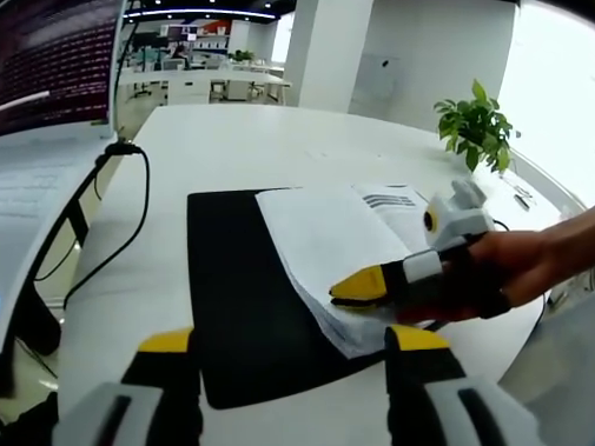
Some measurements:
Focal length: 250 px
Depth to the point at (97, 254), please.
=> Roughly 23.9 cm
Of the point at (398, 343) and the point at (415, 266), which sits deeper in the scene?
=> The point at (415, 266)
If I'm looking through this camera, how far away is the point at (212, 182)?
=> Roughly 41.8 cm
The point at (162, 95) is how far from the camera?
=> Roughly 417.7 cm
